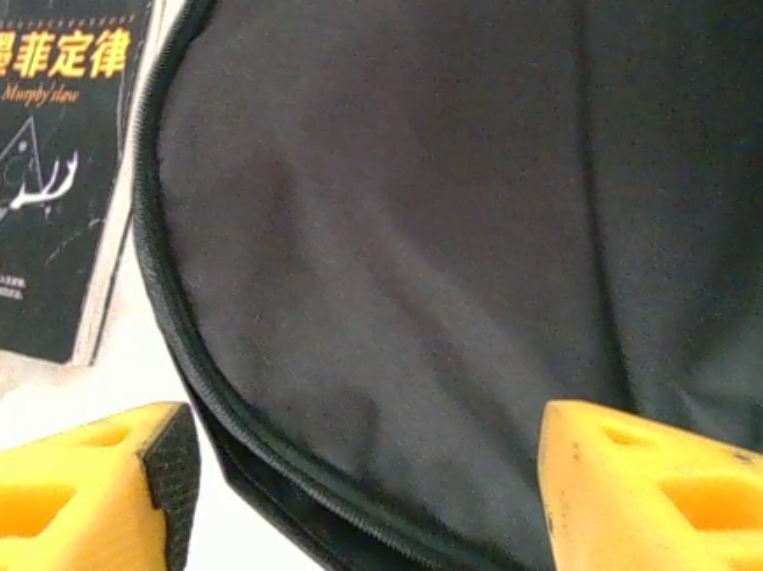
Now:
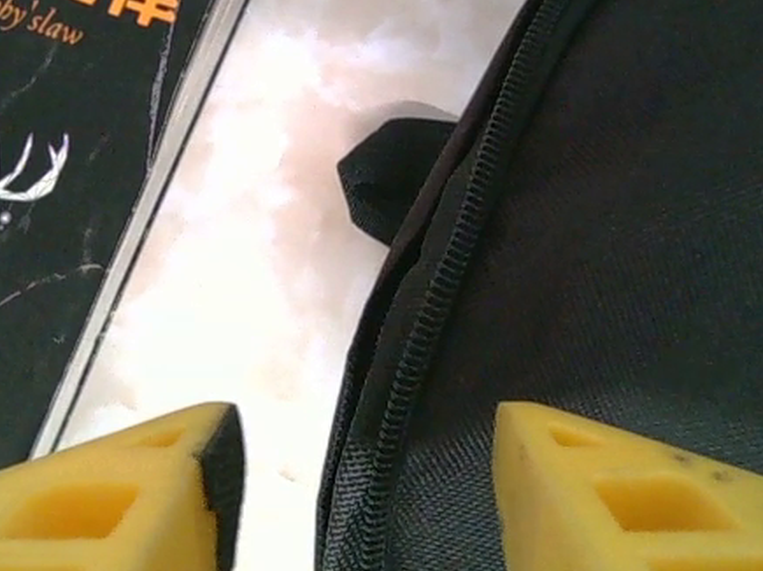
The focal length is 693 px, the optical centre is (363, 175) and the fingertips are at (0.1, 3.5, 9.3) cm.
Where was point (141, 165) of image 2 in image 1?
[115, 154]
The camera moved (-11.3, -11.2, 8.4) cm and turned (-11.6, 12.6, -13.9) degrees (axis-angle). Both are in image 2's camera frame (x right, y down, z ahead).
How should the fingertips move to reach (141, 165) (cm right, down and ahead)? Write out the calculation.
Same point in image 1: (115, 154)
Lens distortion: small
Without the rotation = (115, 154) rotated by (11.6, -12.6, 13.9) degrees = (-55, -89)
Disparity in y = -89 - 165 = -254 px
Pixels from centre = -89 - 175 = -264 px
Depth = (focal length * move down - pixels from centre * move ahead) / disparity = (693 * (-11.2) - (-264) * 8.4) / (-254) = (-7761.6 - (-2217.6)) / (-254) = -5544 / (-254) = 21.8 cm
Right of the camera = (x - centre x) * depth / focal length = (141 - 363) * 21.8 / 693 = -7.0 cm
Down from the camera = (y - centre y) * depth / focal length = (165 - 175) * 21.8 / 693 = -0.3 cm
From the fingertips = (right, down, depth) - fingertips = (-7.0, -0.3, 21.8) - (0.1, 3.5, 9.3) = (-7.1, -3.8, 12.5) cm
Is that point where the fingertips would close? no
